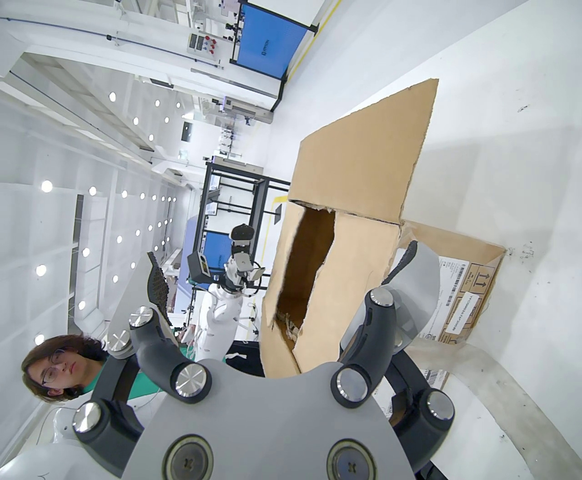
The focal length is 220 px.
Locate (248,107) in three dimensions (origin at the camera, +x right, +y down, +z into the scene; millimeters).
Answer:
(-621, -2530, 4559)

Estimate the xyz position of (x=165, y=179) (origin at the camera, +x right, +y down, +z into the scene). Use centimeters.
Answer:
(-328.8, -143.8, 641.5)

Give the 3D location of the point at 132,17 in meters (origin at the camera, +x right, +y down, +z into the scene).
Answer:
(-2.318, -3.390, 3.274)

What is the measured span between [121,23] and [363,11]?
12.063 feet

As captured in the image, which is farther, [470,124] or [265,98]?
[265,98]

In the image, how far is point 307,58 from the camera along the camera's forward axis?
10.916 ft

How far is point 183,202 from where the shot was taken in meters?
6.286

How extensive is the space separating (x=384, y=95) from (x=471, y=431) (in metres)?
0.576

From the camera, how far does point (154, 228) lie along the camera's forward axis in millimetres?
6367

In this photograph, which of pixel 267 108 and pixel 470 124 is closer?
pixel 470 124

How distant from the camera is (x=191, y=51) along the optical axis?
3643 mm

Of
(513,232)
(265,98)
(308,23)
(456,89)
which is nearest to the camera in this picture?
(513,232)

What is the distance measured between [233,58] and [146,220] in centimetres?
475.3

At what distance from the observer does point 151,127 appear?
221.74 inches

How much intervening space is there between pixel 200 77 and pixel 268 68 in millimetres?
1238

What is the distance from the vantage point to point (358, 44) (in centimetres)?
194.3

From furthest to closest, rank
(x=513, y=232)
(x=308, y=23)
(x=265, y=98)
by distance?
(x=265, y=98) > (x=308, y=23) > (x=513, y=232)

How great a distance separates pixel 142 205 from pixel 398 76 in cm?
667.9

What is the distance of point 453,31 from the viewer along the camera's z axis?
1.048m

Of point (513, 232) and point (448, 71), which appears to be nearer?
point (513, 232)

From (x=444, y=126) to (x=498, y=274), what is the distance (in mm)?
225

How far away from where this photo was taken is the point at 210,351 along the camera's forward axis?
22.90 inches

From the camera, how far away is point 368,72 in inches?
70.20
